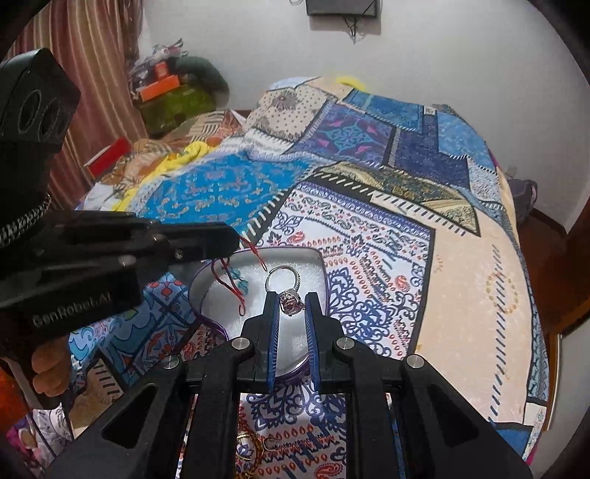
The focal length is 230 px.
Estimate the camera's range to the patchwork bedspread at x=387, y=228. Answer: 22.6 centimeters.
The heart-shaped jewelry box at x=316, y=265 is how far from the camera? Answer: 16.1 centimeters.
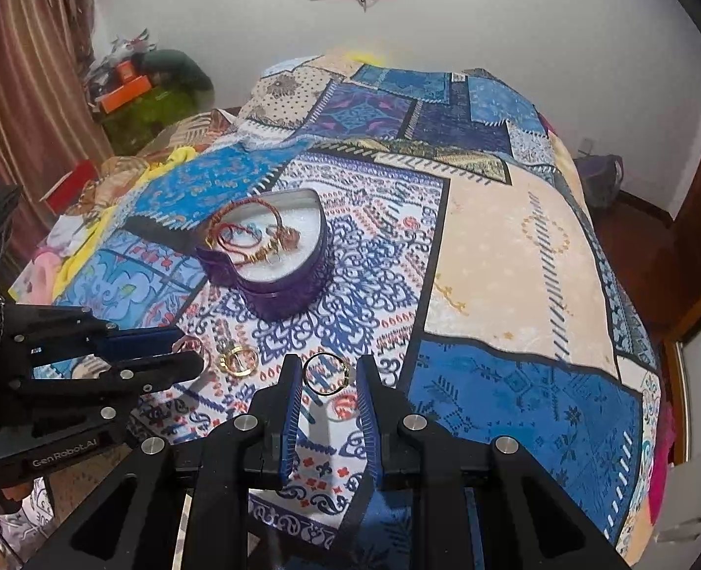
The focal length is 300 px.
Estimate the camera's range to the surface at x=341, y=174. Answer: 29.9 centimeters.
The tin at x=280, y=270 is how far from the camera? Answer: 18.3 centimeters.
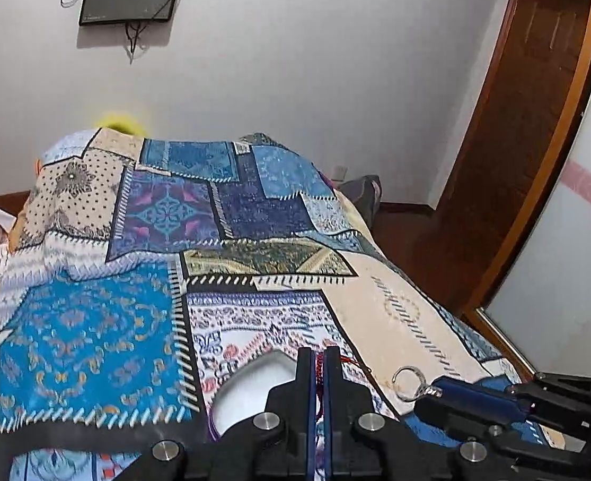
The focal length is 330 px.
Estimate the camera's range to the blue patchwork quilt at x=108, y=347. Answer: 26.9 centimeters.
The surface at x=538, y=36 is how far from the camera? Answer: 129.7 centimeters.
